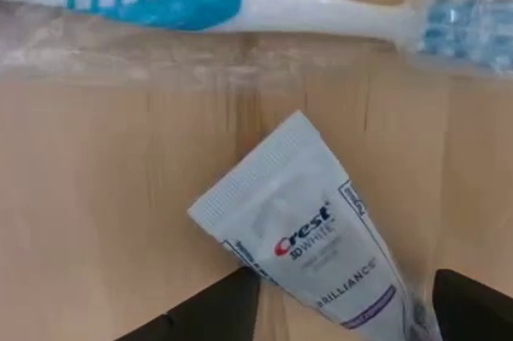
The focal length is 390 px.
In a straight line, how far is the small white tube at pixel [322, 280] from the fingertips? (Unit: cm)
1.9 cm
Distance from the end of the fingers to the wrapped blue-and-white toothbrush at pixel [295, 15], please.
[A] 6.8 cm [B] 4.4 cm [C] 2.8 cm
A
